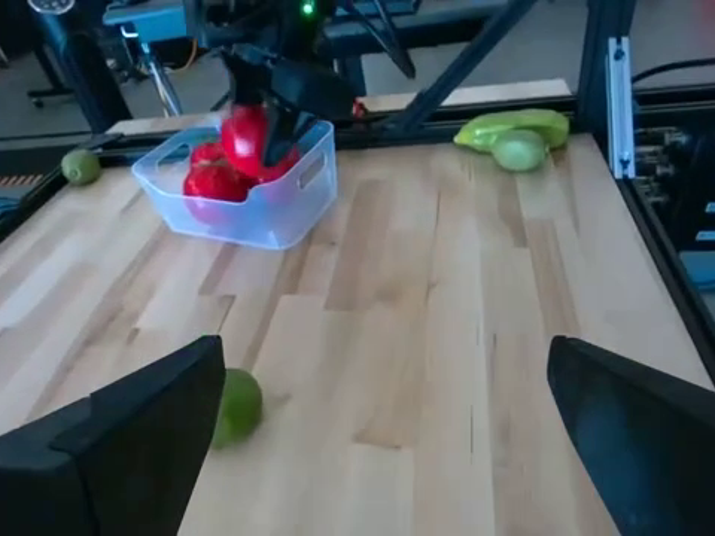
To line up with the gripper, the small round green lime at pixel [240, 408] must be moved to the right in this image.
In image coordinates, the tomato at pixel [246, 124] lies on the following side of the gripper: left.
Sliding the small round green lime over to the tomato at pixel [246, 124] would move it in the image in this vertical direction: up.
